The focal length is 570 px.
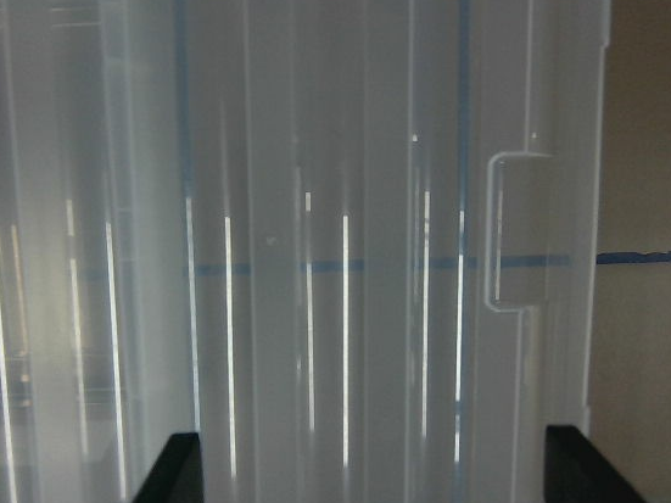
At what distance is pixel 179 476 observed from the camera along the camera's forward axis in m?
0.13

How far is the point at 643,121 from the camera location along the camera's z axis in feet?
1.62

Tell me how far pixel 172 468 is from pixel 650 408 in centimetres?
53.2

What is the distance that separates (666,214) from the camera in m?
0.51

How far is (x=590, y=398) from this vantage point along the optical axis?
52.7 cm

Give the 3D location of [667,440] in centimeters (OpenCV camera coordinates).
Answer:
(31.2, 17.7, 53.8)

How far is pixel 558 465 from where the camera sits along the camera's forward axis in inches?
5.46

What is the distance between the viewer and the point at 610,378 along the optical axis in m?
0.53

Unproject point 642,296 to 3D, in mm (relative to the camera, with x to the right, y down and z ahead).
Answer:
(277, 41, 516)

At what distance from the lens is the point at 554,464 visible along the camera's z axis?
14.1cm

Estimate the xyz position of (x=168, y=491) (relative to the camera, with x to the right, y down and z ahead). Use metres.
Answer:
(-0.035, 0.050, 0.118)

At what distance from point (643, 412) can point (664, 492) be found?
86 millimetres

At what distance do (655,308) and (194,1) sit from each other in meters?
0.48

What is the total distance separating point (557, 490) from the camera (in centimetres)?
14.0

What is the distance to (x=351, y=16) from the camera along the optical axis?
18.27 inches
